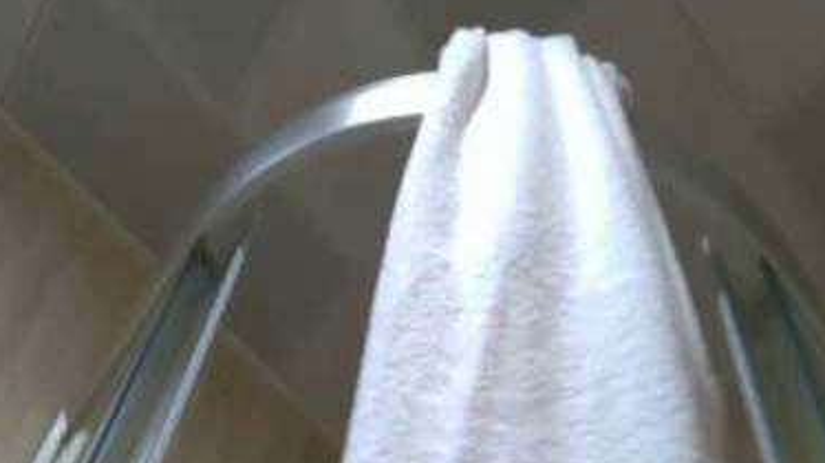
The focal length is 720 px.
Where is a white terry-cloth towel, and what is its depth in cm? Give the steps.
Position in the image: (534, 413)
Endpoints: (372, 321), (711, 379)
Span in the image = √((711 - 372)² + (379 - 321)²) = 344 px
True span ≈ 17.1 cm
Depth = focal length · true span / span in the image = 720 · 17.1 / 344 = 35.8 cm
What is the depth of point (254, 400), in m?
1.371
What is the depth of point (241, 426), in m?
1.327
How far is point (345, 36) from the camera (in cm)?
110.3
